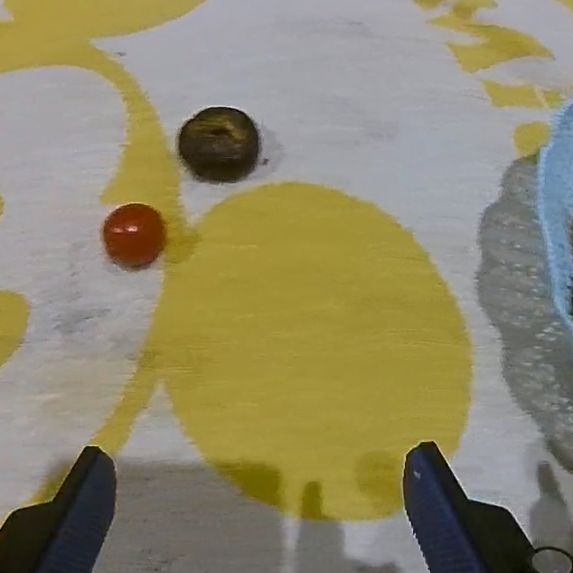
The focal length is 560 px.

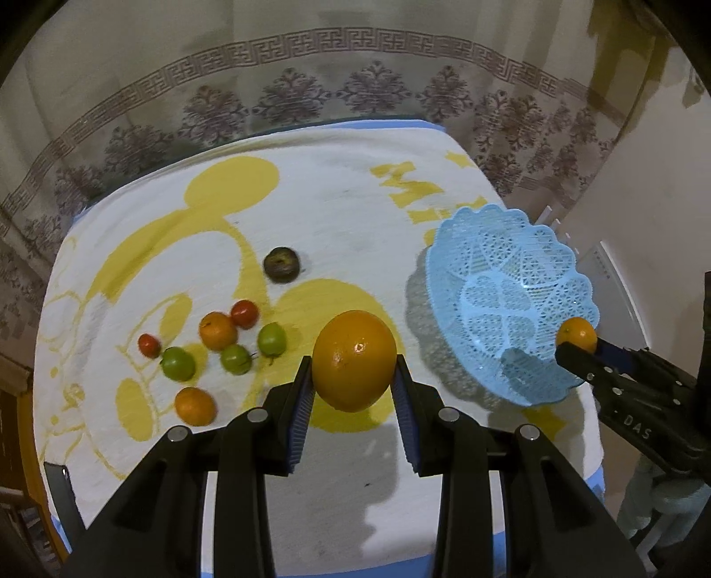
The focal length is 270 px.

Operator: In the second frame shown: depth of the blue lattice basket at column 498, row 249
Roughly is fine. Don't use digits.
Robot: two hundred eighty-seven millimetres
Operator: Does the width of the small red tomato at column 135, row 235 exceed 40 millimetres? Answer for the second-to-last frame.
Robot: no
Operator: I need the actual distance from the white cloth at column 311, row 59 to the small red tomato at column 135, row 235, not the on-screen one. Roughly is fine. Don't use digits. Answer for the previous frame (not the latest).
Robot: one hundred fifty-four millimetres
